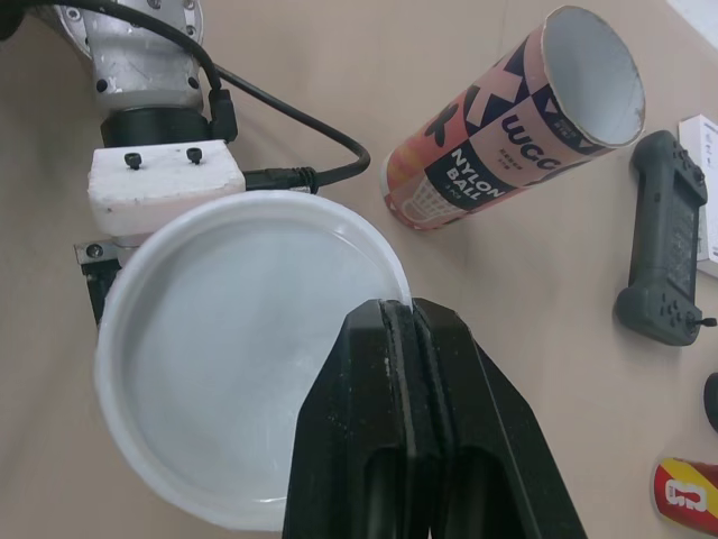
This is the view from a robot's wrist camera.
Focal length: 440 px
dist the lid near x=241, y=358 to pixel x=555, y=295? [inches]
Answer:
Looks like 13.2 in.
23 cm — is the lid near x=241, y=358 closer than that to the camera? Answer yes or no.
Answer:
Yes.
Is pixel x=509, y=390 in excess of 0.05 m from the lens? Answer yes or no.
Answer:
Yes.
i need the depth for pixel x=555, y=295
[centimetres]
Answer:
Depth: 37.5 cm.
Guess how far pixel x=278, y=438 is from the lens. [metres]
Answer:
0.100 m or so.
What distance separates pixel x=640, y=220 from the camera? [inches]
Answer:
Depth: 17.2 in.
